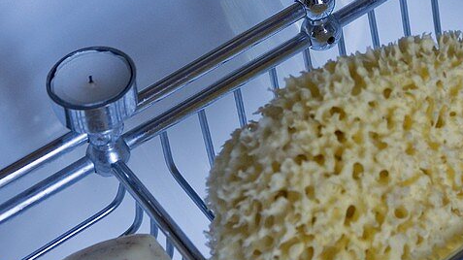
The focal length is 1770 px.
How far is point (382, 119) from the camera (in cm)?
70.6
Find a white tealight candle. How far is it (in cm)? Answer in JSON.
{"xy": [91, 78], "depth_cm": 77.2}
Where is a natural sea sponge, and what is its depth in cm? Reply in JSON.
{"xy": [381, 170], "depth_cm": 69.7}
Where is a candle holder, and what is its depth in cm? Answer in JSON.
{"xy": [95, 99], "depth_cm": 76.0}
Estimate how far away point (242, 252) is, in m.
0.698
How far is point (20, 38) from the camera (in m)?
0.897
